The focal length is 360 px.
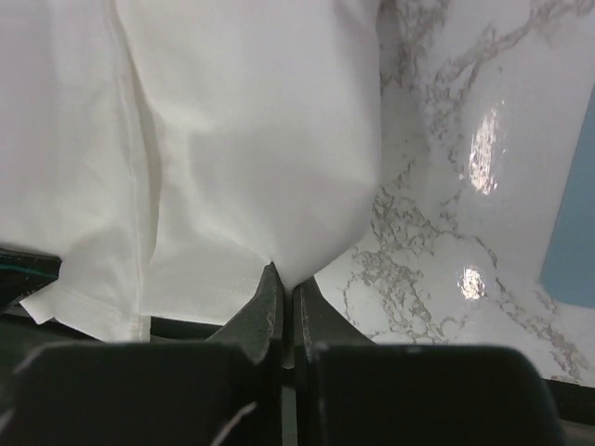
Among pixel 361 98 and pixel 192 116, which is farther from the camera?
pixel 192 116

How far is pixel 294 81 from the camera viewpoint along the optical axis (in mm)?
154

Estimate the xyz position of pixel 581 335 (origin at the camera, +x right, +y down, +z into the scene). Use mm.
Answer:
(125, 49, 158)

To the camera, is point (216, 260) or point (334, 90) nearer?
point (334, 90)

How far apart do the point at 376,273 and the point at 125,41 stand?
0.17 m

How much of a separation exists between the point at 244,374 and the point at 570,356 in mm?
181

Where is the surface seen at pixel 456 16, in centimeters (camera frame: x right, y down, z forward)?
(6.1, -7.8, 13.6)

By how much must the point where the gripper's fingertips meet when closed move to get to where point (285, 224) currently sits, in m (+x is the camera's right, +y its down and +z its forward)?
(-0.002, -0.020, 0.014)

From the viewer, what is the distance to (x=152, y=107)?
187mm

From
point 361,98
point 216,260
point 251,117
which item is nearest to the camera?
point 361,98

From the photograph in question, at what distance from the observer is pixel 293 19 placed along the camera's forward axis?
0.15 metres

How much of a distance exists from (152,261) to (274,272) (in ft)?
0.33

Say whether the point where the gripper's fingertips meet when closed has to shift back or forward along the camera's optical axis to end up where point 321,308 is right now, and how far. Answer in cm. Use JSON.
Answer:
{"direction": "back", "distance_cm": 5.1}

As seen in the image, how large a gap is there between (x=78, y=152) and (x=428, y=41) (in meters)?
0.19

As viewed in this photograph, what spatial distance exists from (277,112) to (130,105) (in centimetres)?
8.4

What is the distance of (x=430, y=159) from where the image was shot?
0.16 m

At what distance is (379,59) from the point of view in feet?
0.49

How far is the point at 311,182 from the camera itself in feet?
0.52

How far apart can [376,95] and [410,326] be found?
0.12 m

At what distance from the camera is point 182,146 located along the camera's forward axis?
18.6 cm

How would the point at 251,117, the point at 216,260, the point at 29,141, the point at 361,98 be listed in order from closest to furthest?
1. the point at 361,98
2. the point at 251,117
3. the point at 216,260
4. the point at 29,141

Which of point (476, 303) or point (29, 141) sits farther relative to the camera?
point (29, 141)

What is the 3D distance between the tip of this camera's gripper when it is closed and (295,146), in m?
0.06

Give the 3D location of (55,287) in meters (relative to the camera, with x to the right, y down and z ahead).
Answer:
(-0.154, 0.041, 0.231)

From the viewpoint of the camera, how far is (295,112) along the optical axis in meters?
0.16

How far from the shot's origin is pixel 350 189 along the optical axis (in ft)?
0.49

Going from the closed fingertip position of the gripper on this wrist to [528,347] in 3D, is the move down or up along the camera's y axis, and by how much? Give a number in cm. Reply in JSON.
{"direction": "down", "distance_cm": 3.7}
